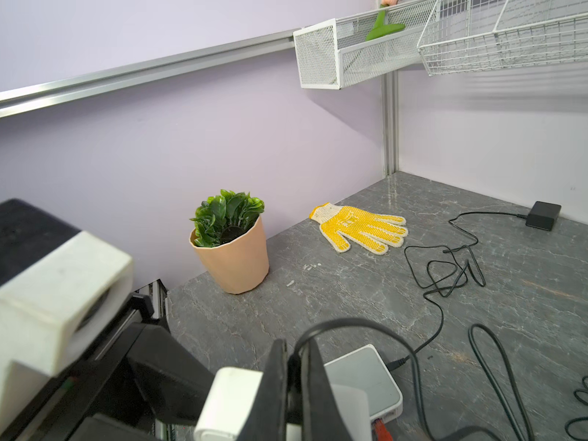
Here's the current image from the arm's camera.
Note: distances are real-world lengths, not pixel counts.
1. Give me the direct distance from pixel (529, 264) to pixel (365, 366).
31.6cm
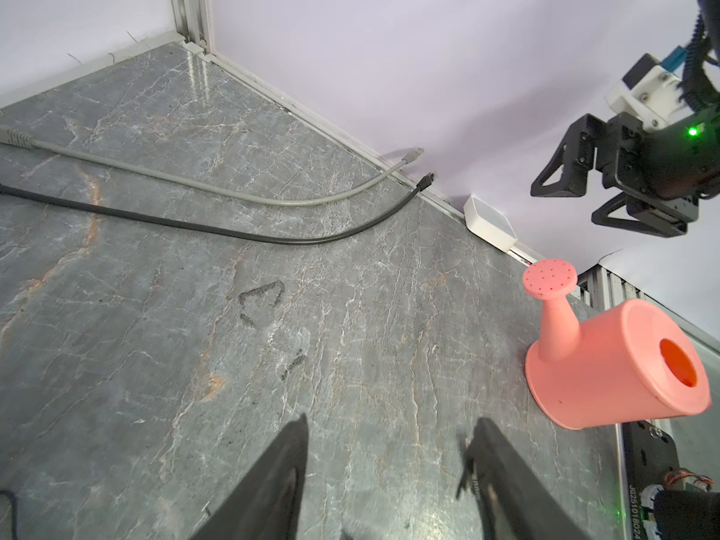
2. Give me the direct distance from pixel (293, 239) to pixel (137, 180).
15.6cm
